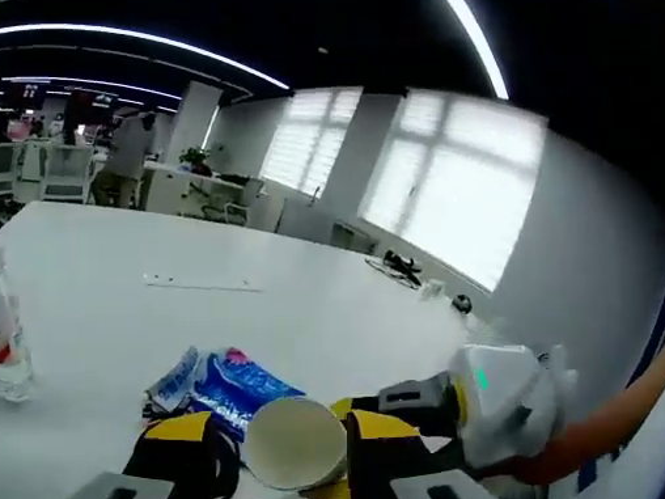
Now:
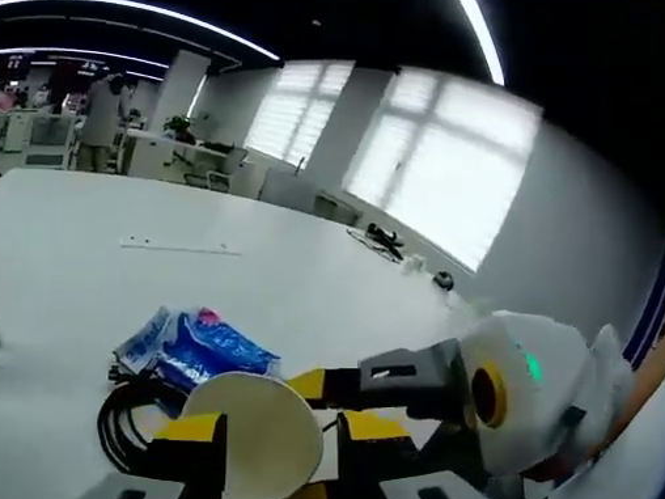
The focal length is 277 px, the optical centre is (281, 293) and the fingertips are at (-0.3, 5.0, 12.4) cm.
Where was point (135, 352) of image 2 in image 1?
[167, 391]
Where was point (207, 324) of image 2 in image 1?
[235, 363]
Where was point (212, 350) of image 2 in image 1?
[241, 388]
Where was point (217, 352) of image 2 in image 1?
[246, 390]
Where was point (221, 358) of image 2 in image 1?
[250, 395]
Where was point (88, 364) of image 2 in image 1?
[117, 400]
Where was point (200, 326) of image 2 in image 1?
[229, 365]
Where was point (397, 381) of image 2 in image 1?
[405, 404]
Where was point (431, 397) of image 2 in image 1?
[434, 417]
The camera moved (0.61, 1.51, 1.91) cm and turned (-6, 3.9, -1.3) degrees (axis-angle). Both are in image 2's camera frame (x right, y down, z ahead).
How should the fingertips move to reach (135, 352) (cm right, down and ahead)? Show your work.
In image 1: (167, 391)
Lens distortion: too large to triangulate
Depth by eye: about 28.1 cm
Right of the camera: about -16.8 cm
Down from the camera: about 6.8 cm
From the fingertips = (right, down, depth) - fingertips = (-16.8, 6.8, 28.1) - (-0.3, 5.0, 12.4) = (-16.5, 1.8, 15.7) cm
Would the fingertips close on that exact spot? no
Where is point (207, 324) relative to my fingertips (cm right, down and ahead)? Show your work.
In image 1: (235, 363)
Lens distortion: small
With the camera's turn undone = (235, 363) rotated by (6, -3.9, 1.3) degrees = (215, 332)
Parallax in x = 215 - 207 = 8 px, too small to triangulate
Depth by eye: about 35.6 cm
Right of the camera: about -9.8 cm
Down from the camera: about 4.0 cm
From the fingertips = (right, down, depth) - fingertips = (-9.8, 4.0, 35.6) - (-0.3, 5.0, 12.4) = (-9.5, -1.0, 23.2) cm
Would the fingertips close on that exact spot? no
